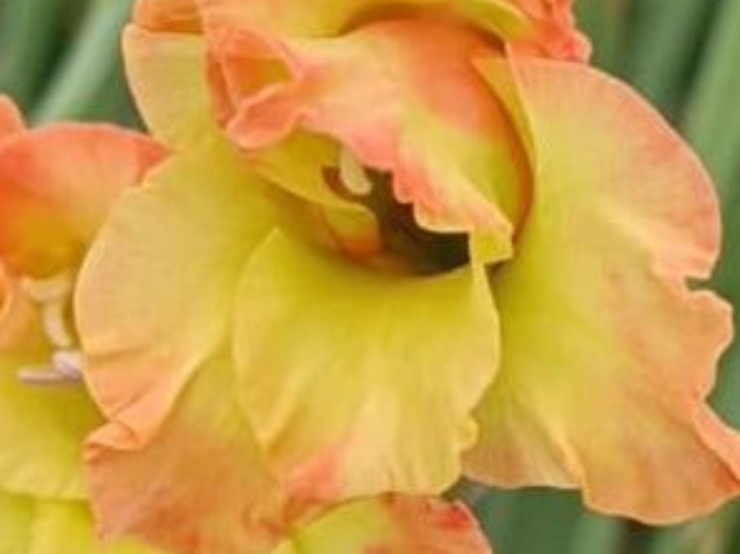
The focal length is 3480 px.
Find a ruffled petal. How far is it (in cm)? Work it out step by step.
Pixel: (613, 312)
Endpoints: (583, 66), (633, 517)
Size in the image = √((633 - 583)² + (517 - 66)²) = 454 px
Real size ≈ 3.9 cm
Distance = focal length · real size / size in the image = 3480 · 3.9 / 454 = 29.9 cm
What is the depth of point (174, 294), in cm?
30.7
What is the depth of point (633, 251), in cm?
30.0
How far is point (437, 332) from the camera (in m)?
0.31
